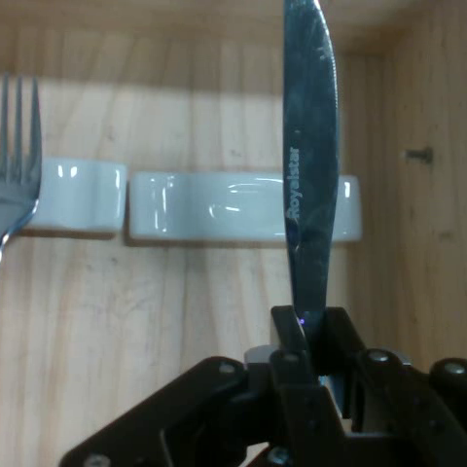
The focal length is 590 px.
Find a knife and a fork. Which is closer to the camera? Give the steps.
Knife: at (309, 99), depth: about 17.1 cm
Fork: at (7, 192), depth: about 26.1 cm
Depths: 17.1 < 26.1
Closer: knife
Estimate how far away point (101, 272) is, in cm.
27.7
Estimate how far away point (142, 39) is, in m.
0.30
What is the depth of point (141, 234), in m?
0.27
